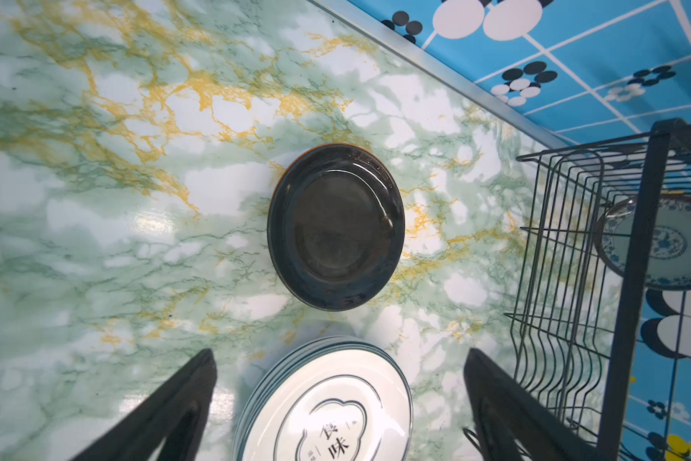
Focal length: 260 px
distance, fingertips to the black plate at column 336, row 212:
7.3 in
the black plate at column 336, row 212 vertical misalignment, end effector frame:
down by 1.2 in
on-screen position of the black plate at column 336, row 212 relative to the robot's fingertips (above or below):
above
